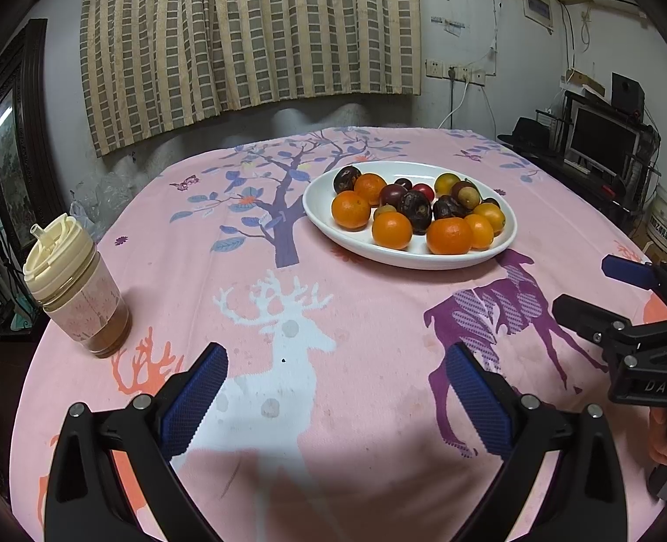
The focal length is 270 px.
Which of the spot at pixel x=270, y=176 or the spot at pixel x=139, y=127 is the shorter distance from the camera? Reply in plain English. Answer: The spot at pixel x=270, y=176 sits closer.
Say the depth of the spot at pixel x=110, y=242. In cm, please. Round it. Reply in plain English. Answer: Close to 32 cm.
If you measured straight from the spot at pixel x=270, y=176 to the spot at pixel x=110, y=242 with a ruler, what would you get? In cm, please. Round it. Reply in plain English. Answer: It comes to 30 cm.
